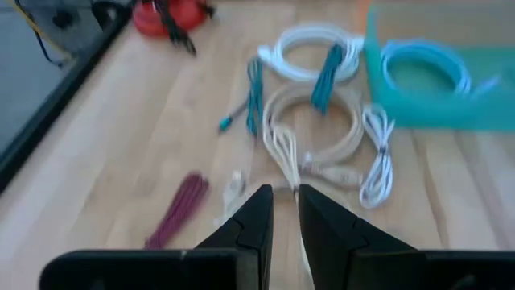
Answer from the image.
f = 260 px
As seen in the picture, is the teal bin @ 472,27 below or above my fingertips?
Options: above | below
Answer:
above
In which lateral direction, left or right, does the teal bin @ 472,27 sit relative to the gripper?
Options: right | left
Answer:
right
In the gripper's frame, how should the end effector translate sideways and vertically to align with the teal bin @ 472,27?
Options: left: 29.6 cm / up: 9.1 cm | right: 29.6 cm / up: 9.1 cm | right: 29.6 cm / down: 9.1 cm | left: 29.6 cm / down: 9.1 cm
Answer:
right: 29.6 cm / up: 9.1 cm
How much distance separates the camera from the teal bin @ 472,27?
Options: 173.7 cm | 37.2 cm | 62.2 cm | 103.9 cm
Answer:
37.2 cm
